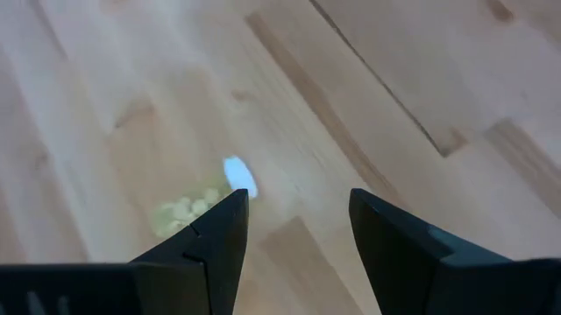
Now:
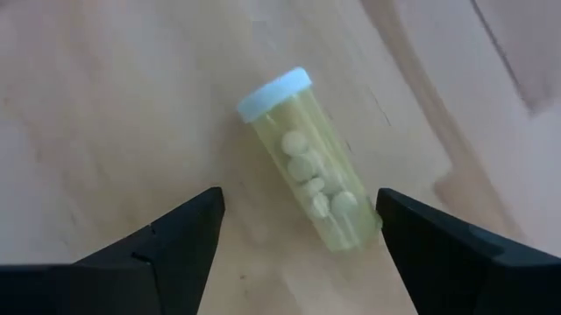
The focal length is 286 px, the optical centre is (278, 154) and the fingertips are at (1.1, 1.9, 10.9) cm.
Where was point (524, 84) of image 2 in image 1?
[435, 137]
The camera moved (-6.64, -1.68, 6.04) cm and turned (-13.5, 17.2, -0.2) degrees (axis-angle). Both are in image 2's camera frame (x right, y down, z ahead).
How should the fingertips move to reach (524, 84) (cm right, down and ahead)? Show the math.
Match in image 1: (435, 137)
Lens distortion: small
Corrected for the turn = (435, 137) rotated by (13.5, -17.2, 0.2) degrees = (340, 73)
Shift in x = 340 - 524 = -184 px
Pixels from centre = 340 - 278 = 62 px
Depth = (focal length * move right - pixels from centre * move ahead) / shift = (286 * (-6.64) - 62 * 6.04) / (-184) = (-1899.04 - 374.48) / (-184) = -2273.52 / (-184) = 12.4 cm
Right of the camera: about 10.9 cm
Down from the camera: about -3.0 cm
Offset = (right, down, depth) - fingertips = (10.9, -3.0, 12.4) - (1.1, 1.9, 10.9) = (9.8, -4.9, 1.5) cm
Would closing now pinch that exact spot? no
